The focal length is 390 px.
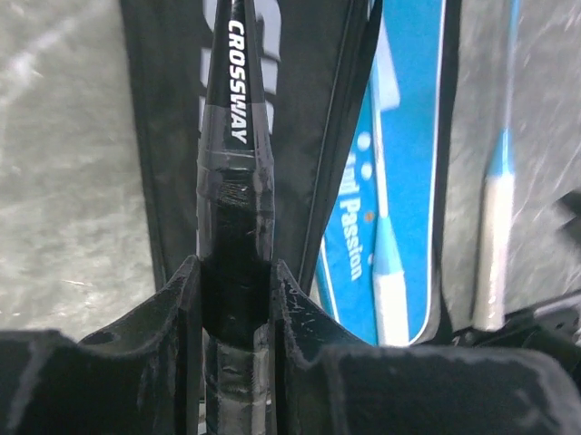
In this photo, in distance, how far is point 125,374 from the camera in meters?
0.05

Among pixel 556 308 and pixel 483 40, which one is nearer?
pixel 483 40

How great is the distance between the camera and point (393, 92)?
1.065 feet

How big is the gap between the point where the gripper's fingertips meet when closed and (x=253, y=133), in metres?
0.06

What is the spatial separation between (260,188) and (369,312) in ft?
0.84

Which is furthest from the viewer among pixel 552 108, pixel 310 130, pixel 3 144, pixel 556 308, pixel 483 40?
pixel 556 308

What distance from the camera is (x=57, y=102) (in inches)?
8.79

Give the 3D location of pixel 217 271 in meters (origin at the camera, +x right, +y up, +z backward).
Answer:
(-0.023, -0.017, -0.122)

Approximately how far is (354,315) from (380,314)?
22 millimetres

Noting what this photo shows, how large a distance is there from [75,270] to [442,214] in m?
0.33

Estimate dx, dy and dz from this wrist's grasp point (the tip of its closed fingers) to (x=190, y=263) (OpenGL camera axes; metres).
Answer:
(-0.015, 0.003, 0.019)

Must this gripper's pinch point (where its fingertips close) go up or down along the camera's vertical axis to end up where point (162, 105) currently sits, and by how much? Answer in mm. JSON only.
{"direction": "up", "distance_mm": 88}

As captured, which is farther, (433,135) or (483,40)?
(483,40)

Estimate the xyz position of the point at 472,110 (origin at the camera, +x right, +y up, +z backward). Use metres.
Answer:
(0.174, 0.104, -0.392)

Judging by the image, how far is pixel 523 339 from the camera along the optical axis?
0.48 meters

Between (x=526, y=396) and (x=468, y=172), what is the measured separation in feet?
1.34

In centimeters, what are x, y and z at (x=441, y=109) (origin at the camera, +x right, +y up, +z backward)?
(13.2, 9.5, -35.5)

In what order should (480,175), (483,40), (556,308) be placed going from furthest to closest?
(556,308) → (480,175) → (483,40)

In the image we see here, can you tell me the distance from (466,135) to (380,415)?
1.337 ft

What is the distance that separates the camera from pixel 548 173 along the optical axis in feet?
1.53

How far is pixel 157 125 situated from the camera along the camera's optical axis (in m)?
0.24

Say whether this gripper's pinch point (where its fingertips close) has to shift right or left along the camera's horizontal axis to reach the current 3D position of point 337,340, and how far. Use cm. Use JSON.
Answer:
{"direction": "right", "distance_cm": 2.8}

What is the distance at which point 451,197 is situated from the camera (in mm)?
398

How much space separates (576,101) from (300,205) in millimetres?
388

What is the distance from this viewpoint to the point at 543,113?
445 millimetres

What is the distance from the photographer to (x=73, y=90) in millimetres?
226

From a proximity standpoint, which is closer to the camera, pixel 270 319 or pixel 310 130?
pixel 270 319
